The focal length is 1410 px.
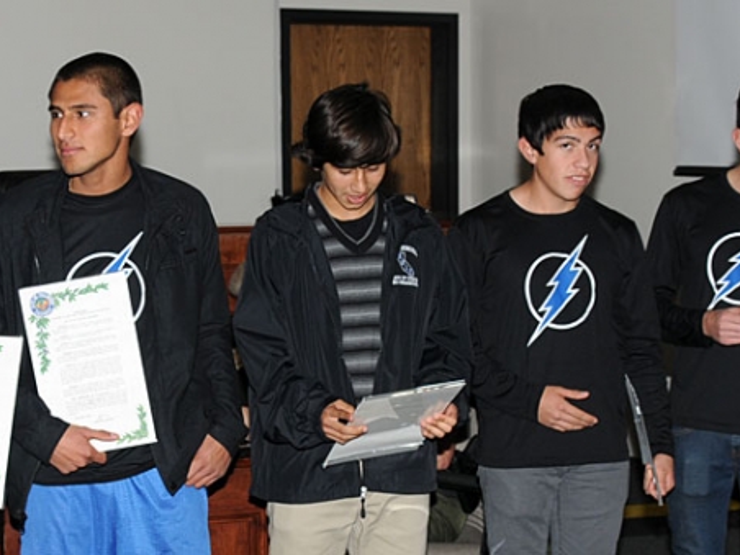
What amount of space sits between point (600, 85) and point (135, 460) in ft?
17.0

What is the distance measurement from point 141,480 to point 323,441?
400mm

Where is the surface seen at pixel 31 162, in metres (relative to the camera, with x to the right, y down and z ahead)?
(-1.94, -0.66, 8.02)

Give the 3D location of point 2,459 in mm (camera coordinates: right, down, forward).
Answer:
(-743, 368, 2818)

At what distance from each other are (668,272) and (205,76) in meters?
5.17

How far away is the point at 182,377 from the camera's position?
3.03 m

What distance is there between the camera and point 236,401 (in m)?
3.10

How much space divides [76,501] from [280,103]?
595 cm

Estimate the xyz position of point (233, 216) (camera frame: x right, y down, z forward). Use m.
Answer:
(-0.83, -0.37, 8.56)

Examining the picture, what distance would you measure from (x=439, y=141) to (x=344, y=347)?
622 cm

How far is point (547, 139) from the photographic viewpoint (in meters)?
3.41

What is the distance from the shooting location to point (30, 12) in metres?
8.02

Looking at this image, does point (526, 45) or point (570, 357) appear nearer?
point (570, 357)

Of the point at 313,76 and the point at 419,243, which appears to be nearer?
the point at 419,243

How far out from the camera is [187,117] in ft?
27.6

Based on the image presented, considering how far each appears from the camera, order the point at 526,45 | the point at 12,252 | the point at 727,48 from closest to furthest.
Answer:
the point at 12,252 < the point at 727,48 < the point at 526,45

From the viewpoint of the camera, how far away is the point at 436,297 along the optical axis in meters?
3.21

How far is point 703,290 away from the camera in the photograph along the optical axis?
145 inches

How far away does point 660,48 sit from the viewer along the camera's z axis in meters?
7.08

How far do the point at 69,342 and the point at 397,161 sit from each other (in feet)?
20.4

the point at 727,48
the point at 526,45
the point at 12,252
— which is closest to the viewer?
the point at 12,252

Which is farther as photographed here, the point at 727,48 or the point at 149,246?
the point at 727,48

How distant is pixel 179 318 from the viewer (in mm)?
3031
